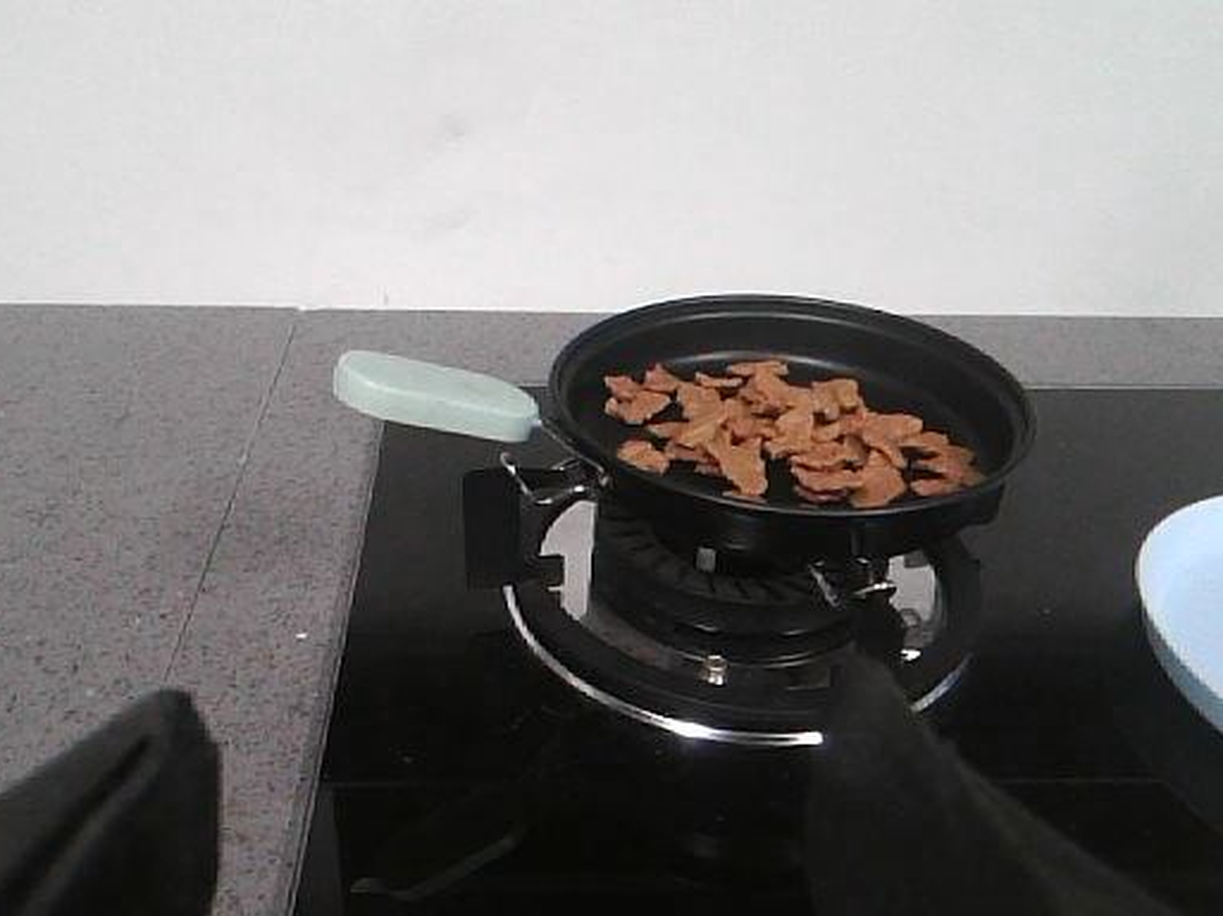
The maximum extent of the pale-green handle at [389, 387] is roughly 0.063 meters.
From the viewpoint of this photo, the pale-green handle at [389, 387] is 0.337 meters away.
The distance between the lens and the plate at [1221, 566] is 0.454 meters.
